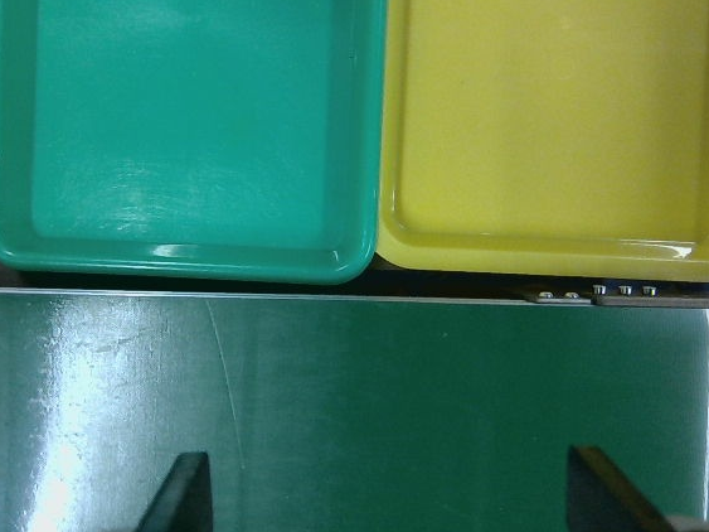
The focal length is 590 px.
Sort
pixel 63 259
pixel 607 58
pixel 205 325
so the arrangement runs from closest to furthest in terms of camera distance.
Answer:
pixel 205 325
pixel 63 259
pixel 607 58

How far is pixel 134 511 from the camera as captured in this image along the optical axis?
1.102 ft

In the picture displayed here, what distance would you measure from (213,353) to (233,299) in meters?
0.033

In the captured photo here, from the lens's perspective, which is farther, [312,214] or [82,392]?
[312,214]

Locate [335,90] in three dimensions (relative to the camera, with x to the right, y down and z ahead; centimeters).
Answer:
(-1.2, -11.5, 38.1)

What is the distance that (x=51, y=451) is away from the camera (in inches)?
13.09

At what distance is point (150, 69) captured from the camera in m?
0.381

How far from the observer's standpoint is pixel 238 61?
381 mm

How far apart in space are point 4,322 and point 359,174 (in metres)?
0.223

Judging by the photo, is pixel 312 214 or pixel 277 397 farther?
pixel 312 214

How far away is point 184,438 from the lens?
334 millimetres

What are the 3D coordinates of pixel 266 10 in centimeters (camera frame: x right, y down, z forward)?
(-5.8, -16.7, 37.9)

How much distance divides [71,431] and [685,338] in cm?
35.3

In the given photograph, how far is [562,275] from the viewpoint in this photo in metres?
0.373

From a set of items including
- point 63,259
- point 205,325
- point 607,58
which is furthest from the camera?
point 607,58

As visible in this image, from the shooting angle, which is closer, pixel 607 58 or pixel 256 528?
pixel 256 528

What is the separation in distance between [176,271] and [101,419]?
9.5 centimetres

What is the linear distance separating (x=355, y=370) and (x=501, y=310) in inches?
3.49

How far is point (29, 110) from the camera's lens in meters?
0.379

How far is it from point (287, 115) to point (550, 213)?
188 mm

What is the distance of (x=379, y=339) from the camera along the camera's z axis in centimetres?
33.2

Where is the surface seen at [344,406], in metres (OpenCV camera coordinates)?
(-0.006, 0.080, 0.334)

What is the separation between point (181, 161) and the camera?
1.264ft
